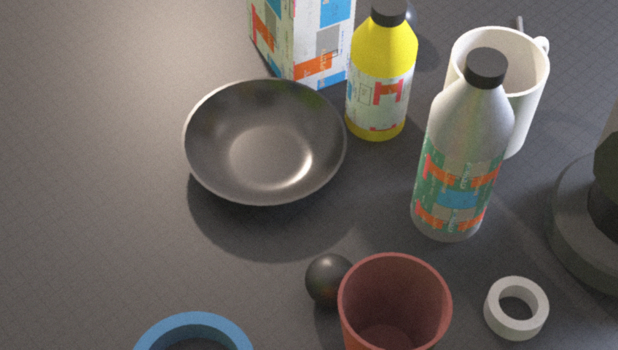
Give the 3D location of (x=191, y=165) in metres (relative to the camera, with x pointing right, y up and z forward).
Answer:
(-0.104, 0.009, 0.729)

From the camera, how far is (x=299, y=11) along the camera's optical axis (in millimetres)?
724

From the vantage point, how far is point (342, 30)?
772 mm

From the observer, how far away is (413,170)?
2.505ft

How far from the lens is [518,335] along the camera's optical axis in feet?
2.150

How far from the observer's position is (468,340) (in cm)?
66.3

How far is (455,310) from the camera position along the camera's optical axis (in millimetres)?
678

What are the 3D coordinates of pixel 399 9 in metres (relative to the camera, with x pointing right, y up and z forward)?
(0.074, 0.136, 0.680)

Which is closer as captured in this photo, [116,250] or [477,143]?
[477,143]

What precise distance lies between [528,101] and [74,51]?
45.6 centimetres

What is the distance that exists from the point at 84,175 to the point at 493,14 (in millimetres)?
464

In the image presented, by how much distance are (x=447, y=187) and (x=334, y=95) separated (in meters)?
0.203

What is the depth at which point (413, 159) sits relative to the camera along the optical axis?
77.2cm

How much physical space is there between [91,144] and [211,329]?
237 mm

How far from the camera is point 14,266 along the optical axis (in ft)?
2.279

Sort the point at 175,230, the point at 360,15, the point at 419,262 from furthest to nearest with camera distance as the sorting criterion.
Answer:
the point at 360,15, the point at 175,230, the point at 419,262

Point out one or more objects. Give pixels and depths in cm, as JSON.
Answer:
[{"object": "bottle", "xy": [463, 149], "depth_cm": 61.6}]
